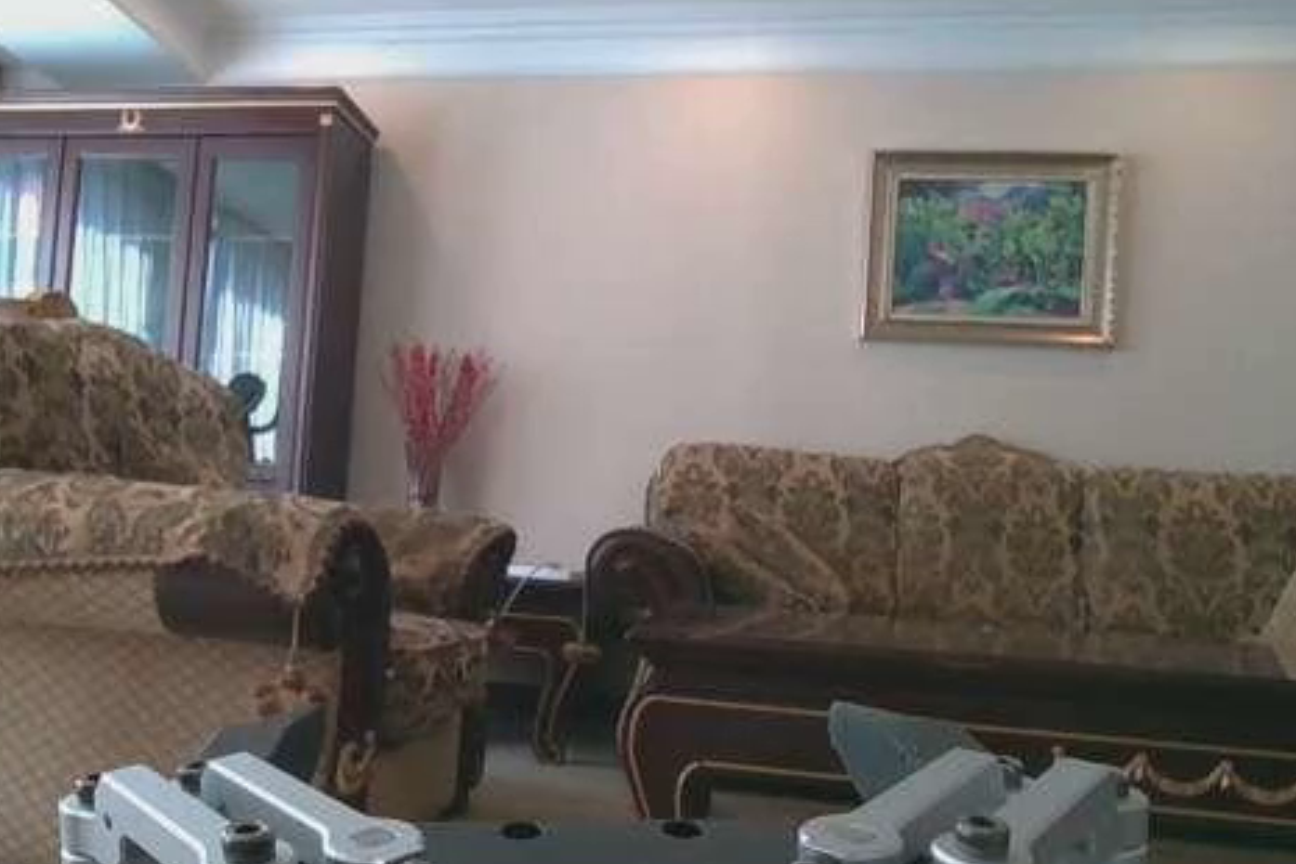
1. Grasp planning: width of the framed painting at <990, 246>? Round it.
77 cm.
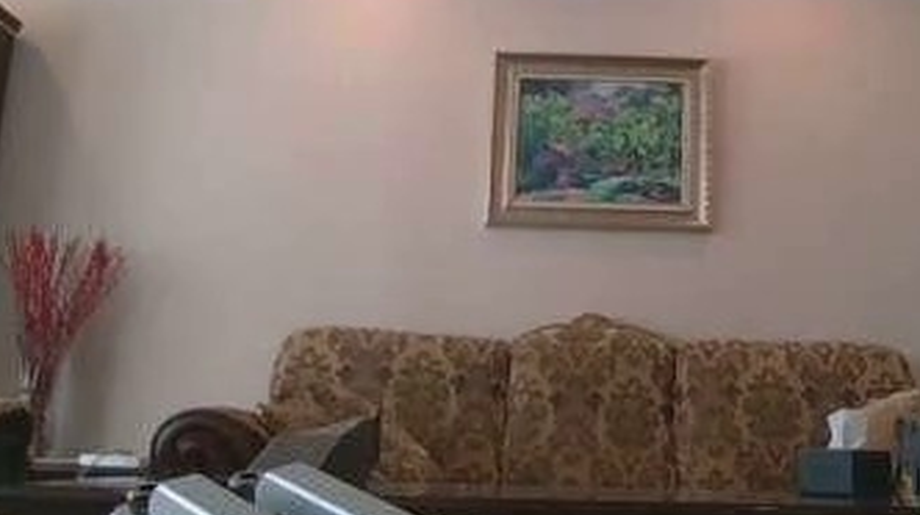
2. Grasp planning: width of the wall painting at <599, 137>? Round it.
77 cm.
